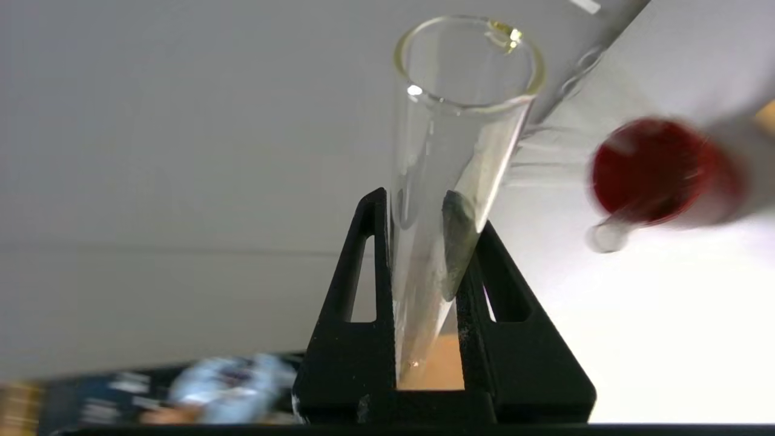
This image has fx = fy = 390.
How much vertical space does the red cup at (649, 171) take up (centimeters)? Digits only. 9.0
